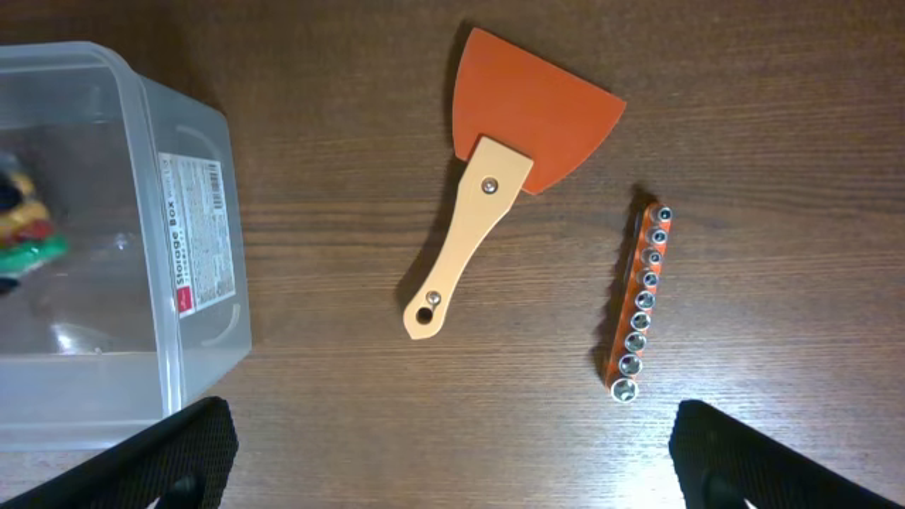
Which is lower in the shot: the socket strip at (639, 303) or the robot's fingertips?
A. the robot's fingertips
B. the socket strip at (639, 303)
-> A. the robot's fingertips
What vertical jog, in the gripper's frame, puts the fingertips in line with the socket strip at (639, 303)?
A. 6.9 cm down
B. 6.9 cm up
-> A. 6.9 cm down
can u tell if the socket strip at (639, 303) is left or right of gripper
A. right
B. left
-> A. right
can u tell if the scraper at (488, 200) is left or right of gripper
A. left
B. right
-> B. right
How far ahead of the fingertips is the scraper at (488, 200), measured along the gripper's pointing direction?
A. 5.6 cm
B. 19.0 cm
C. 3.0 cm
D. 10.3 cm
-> B. 19.0 cm
